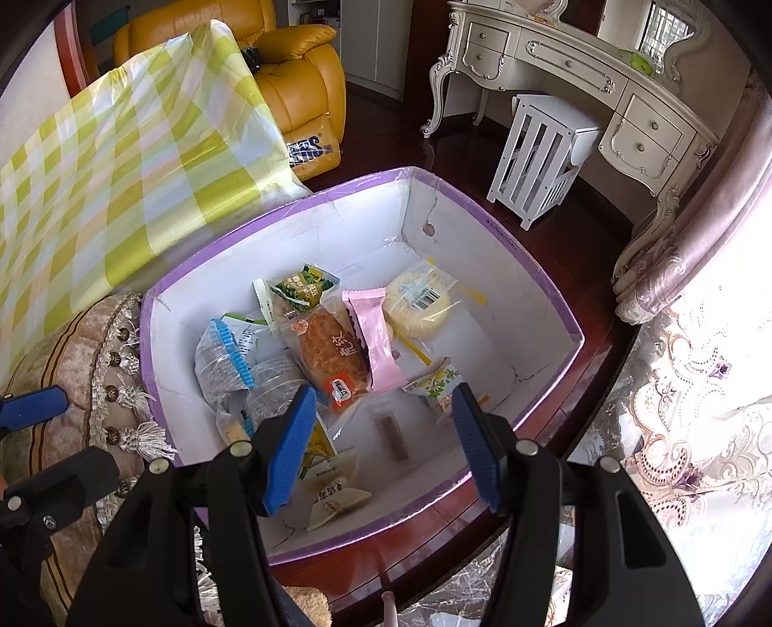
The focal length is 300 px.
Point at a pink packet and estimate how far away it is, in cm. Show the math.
Pixel: (374, 338)
Edge pixels: (363, 290), (387, 390)
Size in pixels = sqrt((387 - 363)**2 + (390 - 290)**2) = 103 px
Real size ~ 8.4 cm
Depth = focal length * real size / size in pixels = 300 * 8.4 / 103 = 24.5 cm
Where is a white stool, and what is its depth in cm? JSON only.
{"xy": [541, 150], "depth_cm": 78.6}
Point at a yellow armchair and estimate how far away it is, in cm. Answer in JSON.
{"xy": [299, 73], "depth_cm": 76.0}
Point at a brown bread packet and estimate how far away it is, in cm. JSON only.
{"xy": [333, 357], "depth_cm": 25.6}
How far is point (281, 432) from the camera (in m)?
0.084
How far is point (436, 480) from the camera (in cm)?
17.3
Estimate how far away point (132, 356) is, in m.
0.166
